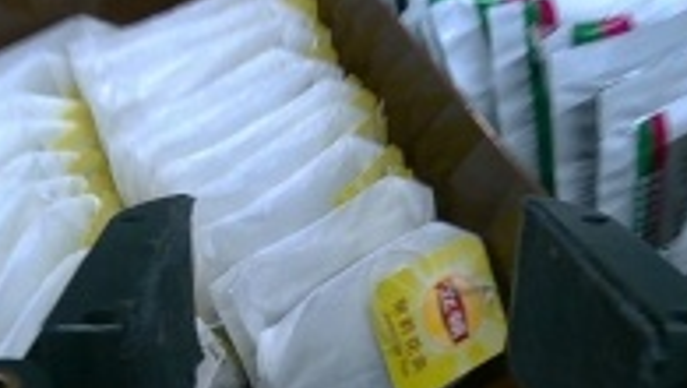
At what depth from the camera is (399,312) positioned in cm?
15.9

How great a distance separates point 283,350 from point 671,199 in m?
0.091

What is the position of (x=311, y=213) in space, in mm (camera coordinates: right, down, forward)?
(-7, 4, 161)

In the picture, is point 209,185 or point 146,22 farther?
point 146,22

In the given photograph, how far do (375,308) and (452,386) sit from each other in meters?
0.032

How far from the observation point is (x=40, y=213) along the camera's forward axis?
0.151 meters

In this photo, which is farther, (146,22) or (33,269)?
(146,22)

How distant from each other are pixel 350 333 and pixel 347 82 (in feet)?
0.209

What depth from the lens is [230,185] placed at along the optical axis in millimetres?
158

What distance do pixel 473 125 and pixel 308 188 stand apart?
37 millimetres

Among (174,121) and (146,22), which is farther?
(146,22)

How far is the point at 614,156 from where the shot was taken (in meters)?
0.158

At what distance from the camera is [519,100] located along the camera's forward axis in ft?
0.560

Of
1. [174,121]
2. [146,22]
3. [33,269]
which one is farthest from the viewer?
[146,22]

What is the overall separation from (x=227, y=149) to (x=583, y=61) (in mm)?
74

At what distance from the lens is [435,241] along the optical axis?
0.544 feet

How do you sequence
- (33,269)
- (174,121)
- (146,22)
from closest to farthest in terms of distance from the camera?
(33,269) → (174,121) → (146,22)

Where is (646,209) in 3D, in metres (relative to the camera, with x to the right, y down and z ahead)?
(0.065, 0.004, 0.169)

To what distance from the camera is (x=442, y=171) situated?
0.175 metres

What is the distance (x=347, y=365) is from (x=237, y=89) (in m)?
0.065

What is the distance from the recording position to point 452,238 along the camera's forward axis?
16.8 cm

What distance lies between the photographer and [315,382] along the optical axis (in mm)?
149

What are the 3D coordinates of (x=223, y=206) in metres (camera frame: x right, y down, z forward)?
(-0.025, 0.003, 0.156)
